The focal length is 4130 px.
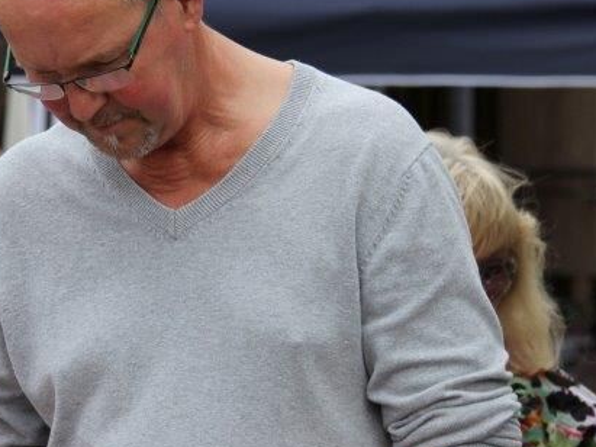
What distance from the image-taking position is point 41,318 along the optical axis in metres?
5.15

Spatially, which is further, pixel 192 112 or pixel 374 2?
pixel 374 2

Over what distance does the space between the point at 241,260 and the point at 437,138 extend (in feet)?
7.09

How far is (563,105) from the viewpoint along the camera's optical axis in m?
21.7

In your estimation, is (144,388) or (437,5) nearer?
(144,388)

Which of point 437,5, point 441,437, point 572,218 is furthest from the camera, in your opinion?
point 572,218

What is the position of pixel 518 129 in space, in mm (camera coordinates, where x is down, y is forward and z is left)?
(-510, 22588, -1201)

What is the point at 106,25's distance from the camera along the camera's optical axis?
4778 mm

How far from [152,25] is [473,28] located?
652cm

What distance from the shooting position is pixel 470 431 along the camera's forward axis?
4.87 m

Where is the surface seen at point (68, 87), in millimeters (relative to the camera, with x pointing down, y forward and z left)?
(-159, 4848, 269)

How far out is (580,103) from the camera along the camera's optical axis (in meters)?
21.3

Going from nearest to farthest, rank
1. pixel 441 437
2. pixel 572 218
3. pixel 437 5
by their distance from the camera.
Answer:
pixel 441 437, pixel 437 5, pixel 572 218

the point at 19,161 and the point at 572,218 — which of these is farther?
the point at 572,218

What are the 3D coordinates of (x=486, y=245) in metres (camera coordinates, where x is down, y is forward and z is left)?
(0.04, 6.65, -0.30)

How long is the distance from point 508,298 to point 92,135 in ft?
6.26

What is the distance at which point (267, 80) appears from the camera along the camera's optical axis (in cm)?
516

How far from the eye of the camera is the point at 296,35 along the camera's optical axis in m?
11.2

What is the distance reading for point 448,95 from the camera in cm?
2241

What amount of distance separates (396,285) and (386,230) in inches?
2.7

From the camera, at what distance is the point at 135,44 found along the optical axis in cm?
481

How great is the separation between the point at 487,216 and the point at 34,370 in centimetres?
160

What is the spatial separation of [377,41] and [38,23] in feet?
21.3
